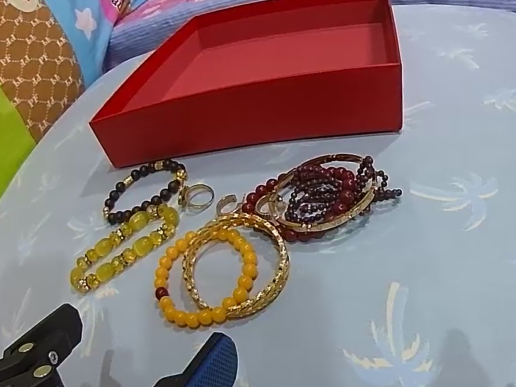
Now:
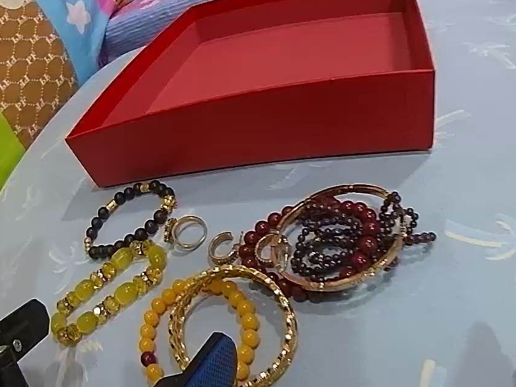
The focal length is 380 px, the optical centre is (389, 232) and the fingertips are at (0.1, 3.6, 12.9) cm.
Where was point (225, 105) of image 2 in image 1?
[231, 93]
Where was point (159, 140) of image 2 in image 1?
[171, 126]
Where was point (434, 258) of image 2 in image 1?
[400, 209]
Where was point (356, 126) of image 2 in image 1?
[338, 110]
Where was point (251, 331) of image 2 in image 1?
[251, 264]
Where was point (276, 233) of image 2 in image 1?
[273, 193]
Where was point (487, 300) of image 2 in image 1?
[442, 240]
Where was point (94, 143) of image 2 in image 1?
[114, 127]
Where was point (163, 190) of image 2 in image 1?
[175, 166]
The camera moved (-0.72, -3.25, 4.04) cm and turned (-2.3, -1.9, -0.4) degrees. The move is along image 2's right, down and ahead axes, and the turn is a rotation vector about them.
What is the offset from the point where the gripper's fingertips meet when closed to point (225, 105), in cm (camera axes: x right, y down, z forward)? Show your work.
Same point in image 1: (231, 93)
Lens distortion: too large to triangulate
Estimated depth ≈ 17.6 cm
Right of the camera ≈ -8.6 cm
Down from the camera ≈ -6.6 cm
Offset = (right, down, depth) - fingertips = (-8.6, -6.6, 17.6) - (0.1, 3.6, 12.9) = (-8.7, -10.2, 4.7) cm
Would the fingertips close on that exact spot? no
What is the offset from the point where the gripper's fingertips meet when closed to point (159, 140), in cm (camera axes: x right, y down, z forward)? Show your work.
Same point in image 1: (171, 126)
Lens distortion: too large to triangulate
Estimated depth ≈ 18.9 cm
Right of the camera ≈ -13.6 cm
Down from the camera ≈ -5.4 cm
Offset = (right, down, depth) - fingertips = (-13.6, -5.4, 18.9) - (0.1, 3.6, 12.9) = (-13.7, -9.0, 6.0) cm
Would the fingertips close on that exact spot? no
